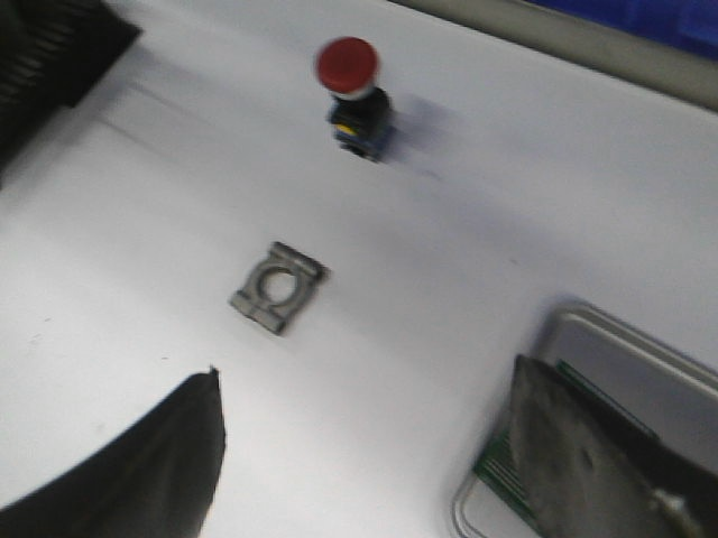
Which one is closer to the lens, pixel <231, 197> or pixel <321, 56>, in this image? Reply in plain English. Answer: Pixel <321, 56>, by the look of it.
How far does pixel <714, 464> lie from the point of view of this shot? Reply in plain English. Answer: Approximately 0.283 metres.
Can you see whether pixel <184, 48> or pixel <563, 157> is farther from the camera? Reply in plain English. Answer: It would be pixel <184, 48>.
